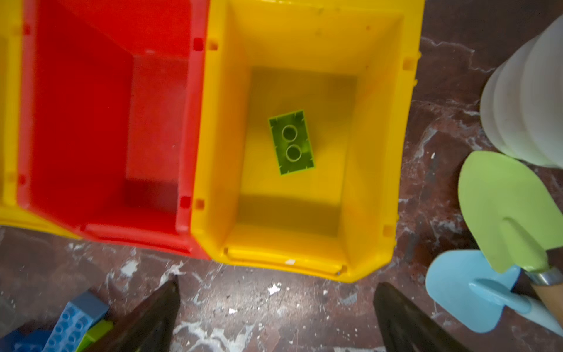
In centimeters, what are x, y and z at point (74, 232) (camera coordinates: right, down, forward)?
(-16.5, 4.2, 16.4)

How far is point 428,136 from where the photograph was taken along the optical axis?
0.184 meters

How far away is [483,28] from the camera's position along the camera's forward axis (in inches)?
6.89

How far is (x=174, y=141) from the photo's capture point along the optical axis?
20.0 centimetres

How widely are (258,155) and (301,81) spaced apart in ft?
0.249

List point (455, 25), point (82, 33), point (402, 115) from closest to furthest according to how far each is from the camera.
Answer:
point (402, 115) → point (82, 33) → point (455, 25)

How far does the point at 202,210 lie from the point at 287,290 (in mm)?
132

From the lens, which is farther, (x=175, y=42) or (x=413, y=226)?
(x=413, y=226)

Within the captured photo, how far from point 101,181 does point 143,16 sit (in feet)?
0.450

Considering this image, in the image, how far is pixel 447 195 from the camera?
0.608 ft

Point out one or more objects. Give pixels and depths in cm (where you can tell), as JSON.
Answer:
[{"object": "white plant pot", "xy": [524, 100]}, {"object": "red bin", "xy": [91, 106], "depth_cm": 16.9}, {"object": "lime green lego", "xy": [292, 142], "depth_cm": 16.8}]

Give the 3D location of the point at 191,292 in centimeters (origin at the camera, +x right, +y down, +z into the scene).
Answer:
(-8.7, 11.5, 21.1)

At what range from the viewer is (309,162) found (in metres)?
0.169

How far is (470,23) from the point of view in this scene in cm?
17.6

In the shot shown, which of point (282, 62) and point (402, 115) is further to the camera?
point (282, 62)

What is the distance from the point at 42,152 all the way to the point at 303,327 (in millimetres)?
260

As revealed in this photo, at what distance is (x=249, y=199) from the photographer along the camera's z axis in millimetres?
195

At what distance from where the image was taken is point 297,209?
0.632 ft
